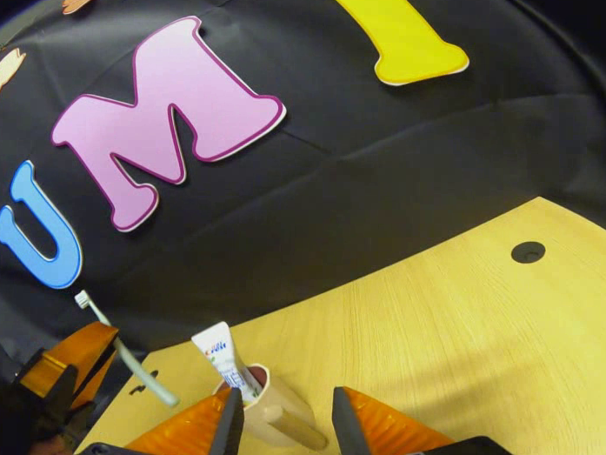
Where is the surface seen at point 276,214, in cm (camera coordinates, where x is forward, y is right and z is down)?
(42.6, -4.1, -2.3)

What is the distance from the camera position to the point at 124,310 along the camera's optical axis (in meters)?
0.541

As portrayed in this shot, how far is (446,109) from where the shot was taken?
344 millimetres

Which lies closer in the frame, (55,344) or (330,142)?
(330,142)

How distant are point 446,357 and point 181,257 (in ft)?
1.466

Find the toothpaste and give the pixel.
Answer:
[223,358]

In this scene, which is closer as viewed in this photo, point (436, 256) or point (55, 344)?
point (436, 256)

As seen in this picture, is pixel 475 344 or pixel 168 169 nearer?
pixel 475 344

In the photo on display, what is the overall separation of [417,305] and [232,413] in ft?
1.054

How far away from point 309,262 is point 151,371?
0.558 meters

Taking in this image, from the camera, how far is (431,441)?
0.067 m

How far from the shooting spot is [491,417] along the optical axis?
14.6 centimetres

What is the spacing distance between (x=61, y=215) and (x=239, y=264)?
1.299 ft

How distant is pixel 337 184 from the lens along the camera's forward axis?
40.4 cm

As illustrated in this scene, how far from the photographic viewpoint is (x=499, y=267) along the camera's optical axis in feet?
1.053

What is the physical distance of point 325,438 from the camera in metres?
0.208

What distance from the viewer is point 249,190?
40.6 centimetres

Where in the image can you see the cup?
(269, 411)

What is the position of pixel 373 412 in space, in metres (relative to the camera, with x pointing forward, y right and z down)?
(0.096, 0.034, 0.091)
